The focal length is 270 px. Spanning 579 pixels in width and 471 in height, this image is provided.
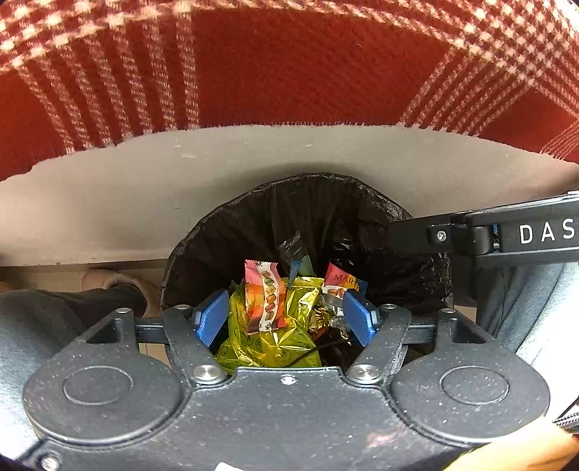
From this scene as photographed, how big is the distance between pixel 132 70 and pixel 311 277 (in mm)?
314

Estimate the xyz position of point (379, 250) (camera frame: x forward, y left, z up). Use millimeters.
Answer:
(344, -122, -30)

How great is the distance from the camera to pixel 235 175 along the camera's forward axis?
0.309 m

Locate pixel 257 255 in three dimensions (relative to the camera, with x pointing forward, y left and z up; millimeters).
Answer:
(334, 38, -34)

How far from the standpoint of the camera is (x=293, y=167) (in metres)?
0.307

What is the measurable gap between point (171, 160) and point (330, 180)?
17.2 centimetres

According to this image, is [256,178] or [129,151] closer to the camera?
[129,151]

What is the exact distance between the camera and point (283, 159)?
11.46 inches

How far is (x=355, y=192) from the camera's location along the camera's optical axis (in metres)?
0.298

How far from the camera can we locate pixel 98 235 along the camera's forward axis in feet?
1.317

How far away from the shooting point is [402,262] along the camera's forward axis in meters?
0.329

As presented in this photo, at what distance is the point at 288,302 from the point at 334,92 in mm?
264

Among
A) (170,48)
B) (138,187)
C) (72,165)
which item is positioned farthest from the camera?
(138,187)

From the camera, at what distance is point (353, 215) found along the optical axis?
32.7 centimetres

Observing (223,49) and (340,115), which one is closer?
(223,49)

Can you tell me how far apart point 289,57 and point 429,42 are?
0.071m

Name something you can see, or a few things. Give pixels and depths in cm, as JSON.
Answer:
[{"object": "red wrapper", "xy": [338, 279], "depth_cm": 36.8}, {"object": "crumpled yellow-green foil wrapper", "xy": [274, 340], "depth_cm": 32.0}, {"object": "pink macaron wrapper", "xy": [262, 297], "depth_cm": 30.5}, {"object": "black bag", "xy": [307, 188], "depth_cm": 29.0}, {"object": "grey ledge", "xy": [145, 188], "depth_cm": 30.0}]

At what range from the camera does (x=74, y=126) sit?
4.40 inches
